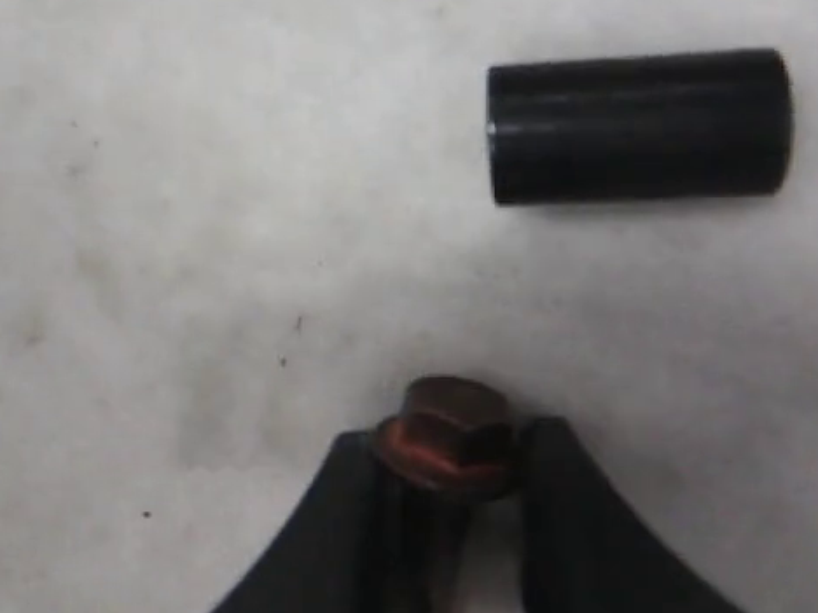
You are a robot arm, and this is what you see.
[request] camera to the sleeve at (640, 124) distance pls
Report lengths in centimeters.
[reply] Approximately 10.0 centimeters.
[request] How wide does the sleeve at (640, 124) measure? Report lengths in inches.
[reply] It's about 0.7 inches across.
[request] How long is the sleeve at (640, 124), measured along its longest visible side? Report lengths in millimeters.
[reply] 35 millimeters end to end.
